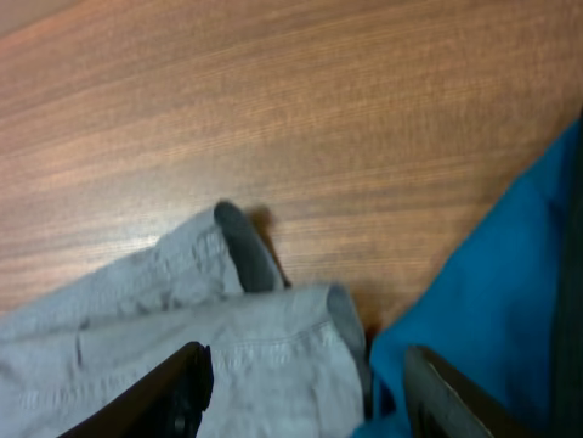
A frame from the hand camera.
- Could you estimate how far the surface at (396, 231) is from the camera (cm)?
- 20.6 centimeters, roughly.
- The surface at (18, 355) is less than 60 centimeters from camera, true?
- Yep
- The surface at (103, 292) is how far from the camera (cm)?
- Maybe 26.8 centimeters.
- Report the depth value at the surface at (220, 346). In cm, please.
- Roughly 22.1 centimeters.
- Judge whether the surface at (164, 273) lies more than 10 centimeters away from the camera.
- Yep
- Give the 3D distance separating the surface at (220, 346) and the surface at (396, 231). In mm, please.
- Around 115 millimeters.
